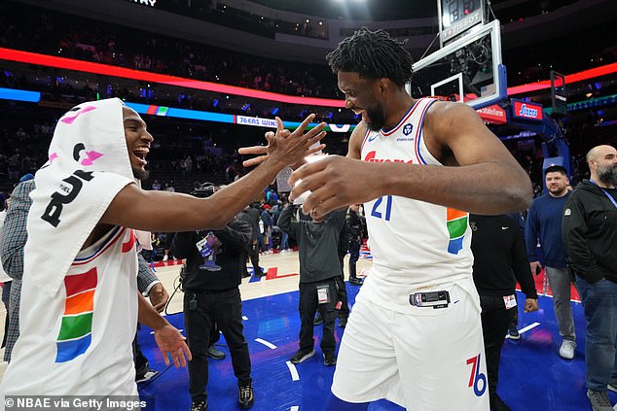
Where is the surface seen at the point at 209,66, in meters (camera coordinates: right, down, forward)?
(-6.53, -9.19, 23.25)

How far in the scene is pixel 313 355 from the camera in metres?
4.04

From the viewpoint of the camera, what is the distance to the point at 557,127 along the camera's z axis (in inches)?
336

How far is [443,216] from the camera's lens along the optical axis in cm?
157

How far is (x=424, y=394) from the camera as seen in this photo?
147 centimetres

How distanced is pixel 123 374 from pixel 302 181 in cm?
111

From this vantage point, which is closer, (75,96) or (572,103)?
(75,96)

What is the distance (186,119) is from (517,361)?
22.4m

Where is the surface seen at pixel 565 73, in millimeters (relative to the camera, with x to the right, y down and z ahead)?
(15406, -7921, 21062)

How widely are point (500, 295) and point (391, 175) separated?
2571 mm

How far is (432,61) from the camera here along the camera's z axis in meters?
6.30

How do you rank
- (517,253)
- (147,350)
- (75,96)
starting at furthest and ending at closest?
(75,96) → (147,350) → (517,253)

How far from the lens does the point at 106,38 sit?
65.3 feet

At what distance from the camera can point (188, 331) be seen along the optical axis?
3.09m

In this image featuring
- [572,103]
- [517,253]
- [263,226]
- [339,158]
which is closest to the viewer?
[339,158]

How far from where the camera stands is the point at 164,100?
20.5 metres

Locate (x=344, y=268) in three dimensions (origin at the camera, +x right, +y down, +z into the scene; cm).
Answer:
(94, 163, 905)

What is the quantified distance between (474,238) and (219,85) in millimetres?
20140

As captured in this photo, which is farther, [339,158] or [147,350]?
[147,350]

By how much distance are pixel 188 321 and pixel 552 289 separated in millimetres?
3948

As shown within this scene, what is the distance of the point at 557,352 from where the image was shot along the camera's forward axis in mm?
3877

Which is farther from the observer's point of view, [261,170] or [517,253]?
[517,253]

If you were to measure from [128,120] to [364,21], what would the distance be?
2897 centimetres
